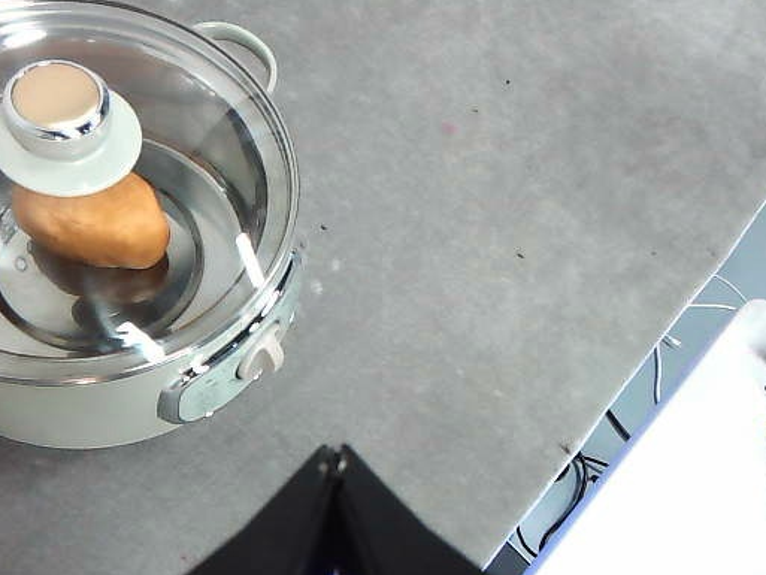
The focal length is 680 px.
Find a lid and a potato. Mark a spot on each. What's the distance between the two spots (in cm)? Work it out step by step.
Lid: at (70, 181), depth ≈ 32.6 cm
Potato: at (91, 220), depth ≈ 38.9 cm
Difference in the image plane ≈ 1.5 cm
Depth difference = 38.9 - 32.6 = 6.3 cm
Distance = √(difference in the image plane² + depth difference²) = √(1.5² + 6.3²) = 6.5 cm
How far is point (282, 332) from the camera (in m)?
0.402
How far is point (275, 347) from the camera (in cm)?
39.0
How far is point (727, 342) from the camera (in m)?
0.563
